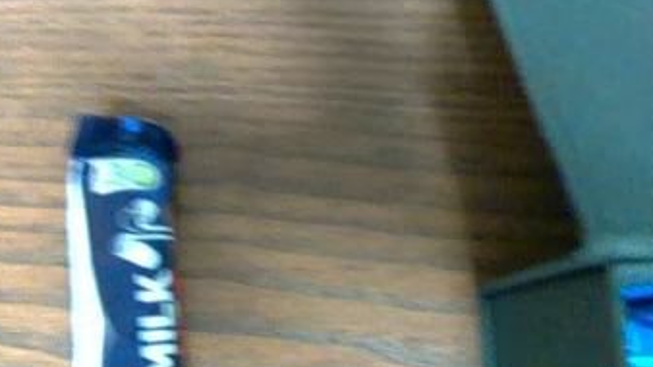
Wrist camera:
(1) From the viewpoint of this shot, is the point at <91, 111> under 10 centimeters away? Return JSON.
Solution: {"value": false}
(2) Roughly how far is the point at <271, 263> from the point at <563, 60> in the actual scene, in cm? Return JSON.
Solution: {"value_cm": 10.7}
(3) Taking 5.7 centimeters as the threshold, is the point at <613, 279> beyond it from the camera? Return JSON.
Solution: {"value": true}
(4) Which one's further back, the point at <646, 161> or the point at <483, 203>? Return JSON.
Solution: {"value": "point at <483, 203>"}
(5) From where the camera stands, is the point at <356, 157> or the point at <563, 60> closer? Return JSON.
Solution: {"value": "point at <563, 60>"}
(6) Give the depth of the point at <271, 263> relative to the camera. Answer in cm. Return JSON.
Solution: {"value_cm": 20.5}
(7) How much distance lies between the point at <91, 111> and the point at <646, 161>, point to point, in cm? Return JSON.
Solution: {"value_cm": 17.0}
